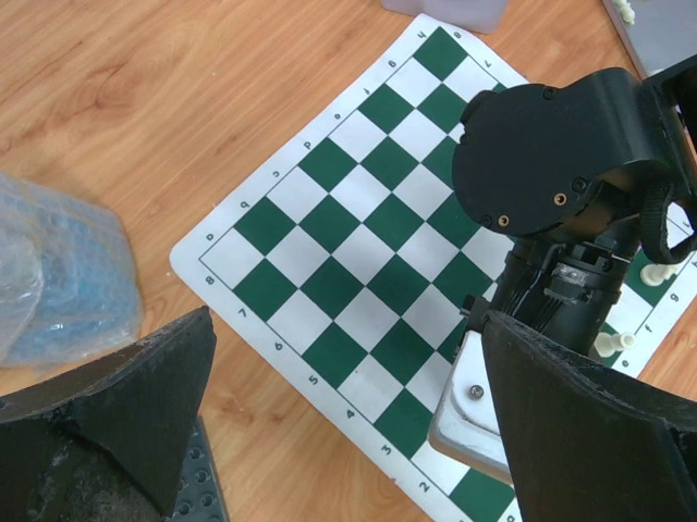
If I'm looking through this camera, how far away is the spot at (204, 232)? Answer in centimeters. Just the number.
37.8
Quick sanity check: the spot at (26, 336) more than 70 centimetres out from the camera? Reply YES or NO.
NO
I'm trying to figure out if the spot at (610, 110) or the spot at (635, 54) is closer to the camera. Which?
spot at (610, 110)
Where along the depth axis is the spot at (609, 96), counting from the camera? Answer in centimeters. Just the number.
15.2
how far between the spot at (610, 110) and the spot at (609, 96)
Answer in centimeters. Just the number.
0.5
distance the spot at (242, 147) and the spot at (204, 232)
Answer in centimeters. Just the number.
8.0
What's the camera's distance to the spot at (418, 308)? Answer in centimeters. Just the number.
37.0
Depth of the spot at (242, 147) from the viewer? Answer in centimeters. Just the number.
39.9
